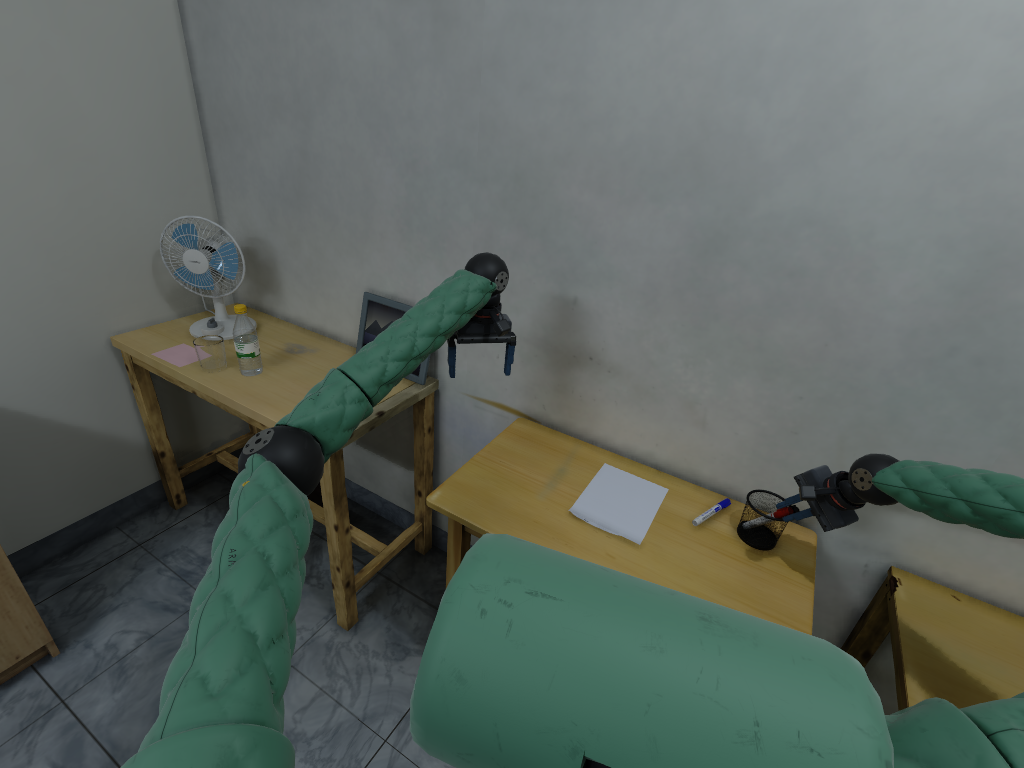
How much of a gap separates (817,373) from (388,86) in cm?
124.2

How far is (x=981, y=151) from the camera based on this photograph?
31.51 inches

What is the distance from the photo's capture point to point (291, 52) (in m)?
1.419

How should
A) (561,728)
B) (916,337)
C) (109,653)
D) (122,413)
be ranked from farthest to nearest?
(122,413)
(109,653)
(916,337)
(561,728)

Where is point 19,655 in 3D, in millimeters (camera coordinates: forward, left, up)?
(1372, 1347, -743)

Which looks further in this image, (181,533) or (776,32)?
(181,533)

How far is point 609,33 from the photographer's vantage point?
1002 millimetres

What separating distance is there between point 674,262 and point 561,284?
28.3 cm

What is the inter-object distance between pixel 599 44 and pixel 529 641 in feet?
3.745

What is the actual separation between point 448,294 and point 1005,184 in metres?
0.921

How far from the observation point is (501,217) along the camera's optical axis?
127.9 centimetres

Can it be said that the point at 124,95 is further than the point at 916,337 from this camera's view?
Yes

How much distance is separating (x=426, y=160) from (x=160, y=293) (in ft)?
3.807

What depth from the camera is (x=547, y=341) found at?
134.9 cm

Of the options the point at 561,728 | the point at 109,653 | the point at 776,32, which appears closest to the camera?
the point at 561,728

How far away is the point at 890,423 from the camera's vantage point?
3.313 ft

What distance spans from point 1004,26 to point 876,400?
2.036ft

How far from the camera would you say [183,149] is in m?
1.713

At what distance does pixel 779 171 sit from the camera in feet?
3.102

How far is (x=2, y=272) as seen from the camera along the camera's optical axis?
1416 mm

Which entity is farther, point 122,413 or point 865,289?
point 122,413

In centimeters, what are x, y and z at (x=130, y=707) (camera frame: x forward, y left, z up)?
(137.6, 104.6, -88.7)

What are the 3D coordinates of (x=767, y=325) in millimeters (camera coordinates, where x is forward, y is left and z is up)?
(1057, -538, 123)
